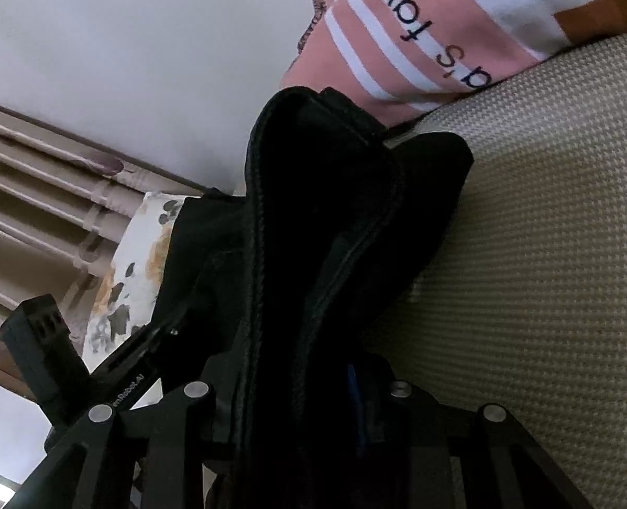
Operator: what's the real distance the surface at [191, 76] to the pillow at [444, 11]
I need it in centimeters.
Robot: Best guess: 55.9 cm.
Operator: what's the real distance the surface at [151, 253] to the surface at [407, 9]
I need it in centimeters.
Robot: Best guess: 72.3 cm.
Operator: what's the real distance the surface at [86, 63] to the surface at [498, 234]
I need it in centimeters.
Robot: Best guess: 81.7 cm.
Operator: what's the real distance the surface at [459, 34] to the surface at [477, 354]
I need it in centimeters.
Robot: Best guess: 17.1 cm.
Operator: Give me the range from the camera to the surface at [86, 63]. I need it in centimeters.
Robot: It's 49.1 cm away.
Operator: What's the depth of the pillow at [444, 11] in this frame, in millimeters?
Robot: Its depth is about 129 mm.
